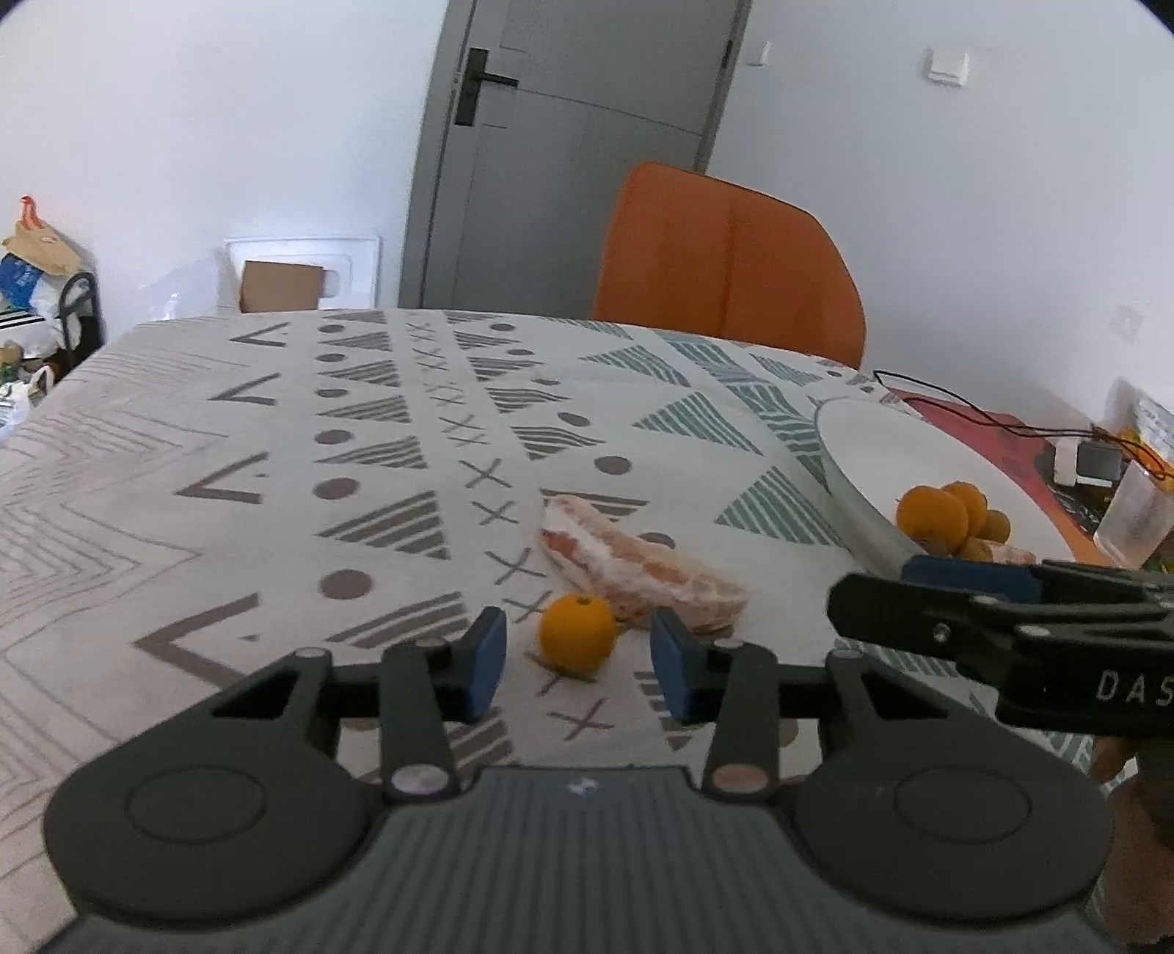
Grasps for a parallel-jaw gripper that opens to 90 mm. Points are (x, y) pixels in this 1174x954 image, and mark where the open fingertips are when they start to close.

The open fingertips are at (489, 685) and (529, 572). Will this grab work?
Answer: No

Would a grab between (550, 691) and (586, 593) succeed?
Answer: Yes

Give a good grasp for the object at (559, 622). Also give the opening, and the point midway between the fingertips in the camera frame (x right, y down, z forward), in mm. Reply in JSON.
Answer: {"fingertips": [[505, 619], [638, 660]], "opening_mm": 45, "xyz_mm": [-4, 47, 170]}

